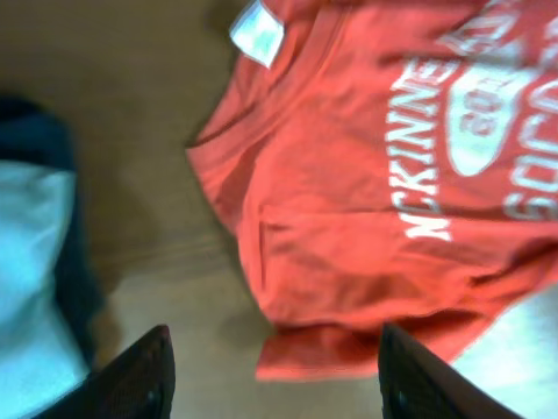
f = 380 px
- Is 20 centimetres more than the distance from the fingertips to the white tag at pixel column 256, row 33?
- No.
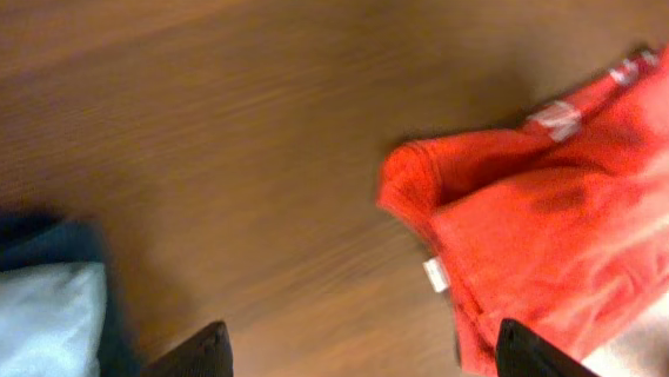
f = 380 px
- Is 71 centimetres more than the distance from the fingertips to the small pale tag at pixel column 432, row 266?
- Yes.
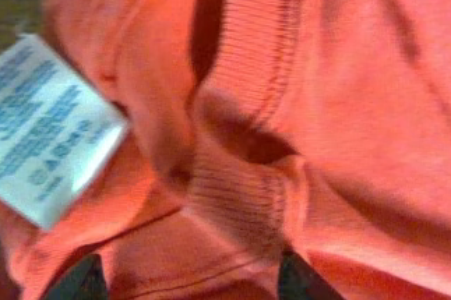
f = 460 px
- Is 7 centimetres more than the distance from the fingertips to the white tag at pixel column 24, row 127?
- Yes.
